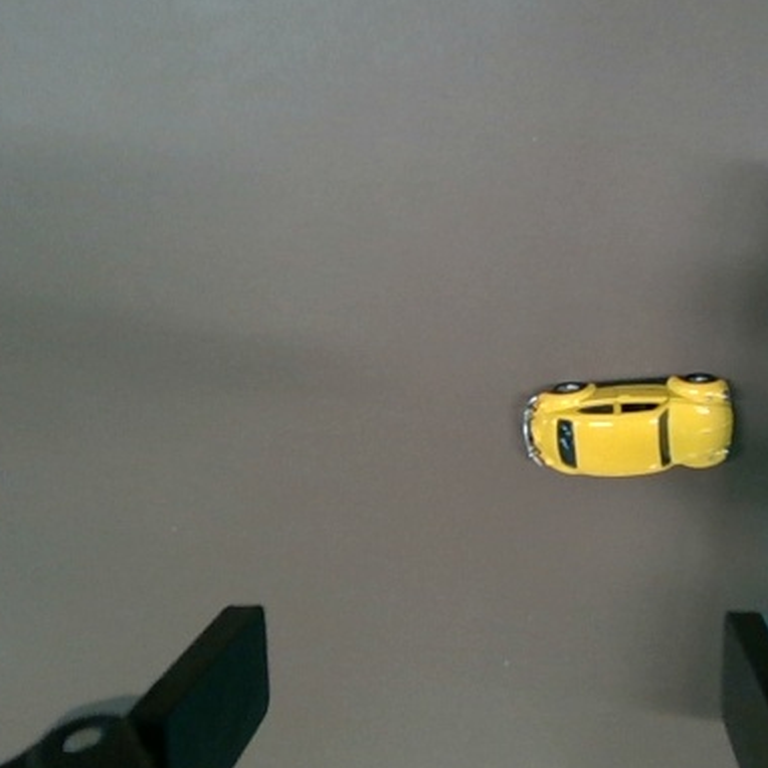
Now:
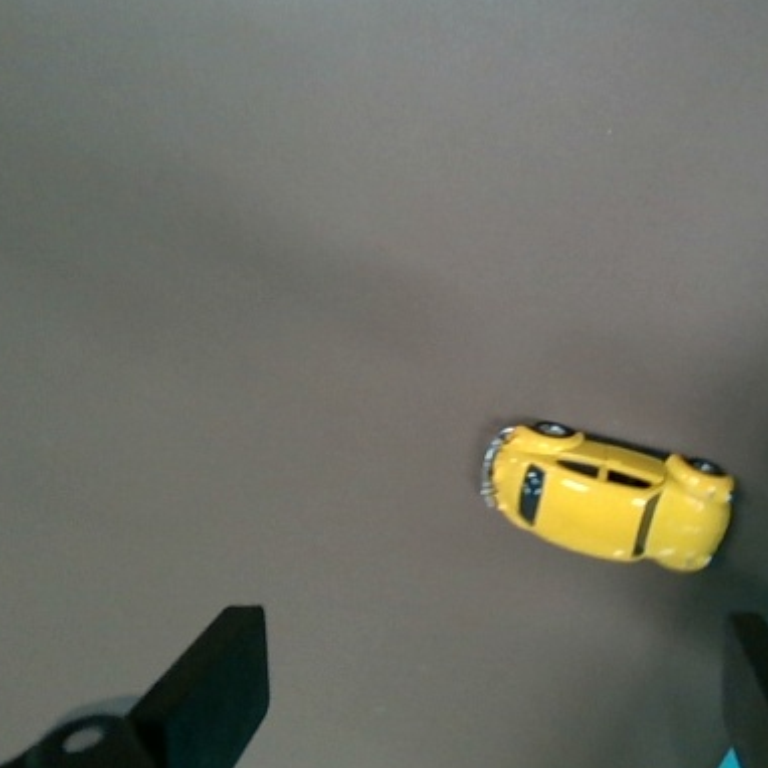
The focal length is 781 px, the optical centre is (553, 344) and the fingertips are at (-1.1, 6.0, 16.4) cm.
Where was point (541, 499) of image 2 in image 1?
[576, 444]
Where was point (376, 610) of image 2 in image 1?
[476, 577]
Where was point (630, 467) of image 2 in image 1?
[637, 396]
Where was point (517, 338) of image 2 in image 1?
[517, 324]
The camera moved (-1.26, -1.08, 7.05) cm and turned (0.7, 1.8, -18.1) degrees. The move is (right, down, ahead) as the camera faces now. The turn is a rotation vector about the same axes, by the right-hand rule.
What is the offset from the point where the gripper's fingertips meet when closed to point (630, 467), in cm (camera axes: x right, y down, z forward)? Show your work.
Match in image 1: (637, 396)
Lens distortion: small
Corrected for the turn = (637, 396) rotated by (-0.7, -1.8, 18.1) degrees = (591, 425)
Parallax in y = 425 - 467 = -42 px
Pixels from centre = 425 - 344 = 81 px
Depth = (focal length * move down - pixels from centre * move ahead) / parallax = (781 * (-1.08) - 81 * 7.05) / (-42) = (-843.48 - 571.05) / (-42) = -1414.53 / (-42) = 33.7 cm
Right of the camera = (x - centre x) * depth / focal length = (630 - 553) * 33.7 / 781 = 3.3 cm
Down from the camera = (y - centre y) * depth / focal length = (467 - 344) * 33.7 / 781 = 5.3 cm
Offset = (right, down, depth) - fingertips = (3.3, 5.3, 33.7) - (-1.1, 6.0, 16.4) = (4.4, -0.7, 17.3) cm
Would closing now pinch that exact spot? no
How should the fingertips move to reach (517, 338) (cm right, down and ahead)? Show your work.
Match in image 1: (517, 324)
Lens distortion: small
Corrected for the turn = (517, 324) rotated by (-0.7, -1.8, 18.1) degrees = (499, 319)
Parallax in y = 319 - 338 = -19 px
Pixels from centre = 319 - 344 = -25 px
Depth = (focal length * move down - pixels from centre * move ahead) / parallax = (781 * (-1.08) - (-25) * 7.05) / (-19) = (-843.48 - (-176.25)) / (-19) = -667.23 / (-19) = 35.1 cm
Right of the camera = (x - centre x) * depth / focal length = (517 - 553) * 35.1 / 781 = -1.6 cm
Down from the camera = (y - centre y) * depth / focal length = (338 - 344) * 35.1 / 781 = -0.3 cm
Offset = (right, down, depth) - fingertips = (-1.6, -0.3, 35.1) - (-1.1, 6.0, 16.4) = (-0.5, -6.3, 18.7) cm
Would closing now pinch that exact spot? no
